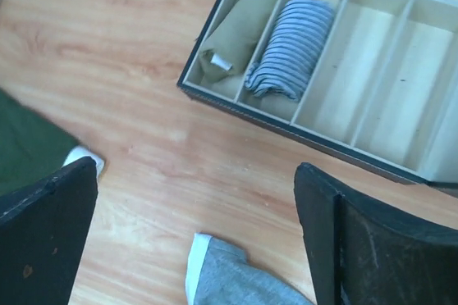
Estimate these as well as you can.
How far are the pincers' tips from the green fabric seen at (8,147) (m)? Roughly 0.382 metres
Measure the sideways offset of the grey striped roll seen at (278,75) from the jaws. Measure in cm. 7.0 centimetres right
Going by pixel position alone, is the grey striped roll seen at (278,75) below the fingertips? No
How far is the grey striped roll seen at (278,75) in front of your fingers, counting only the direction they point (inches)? Roughly 6.5 inches
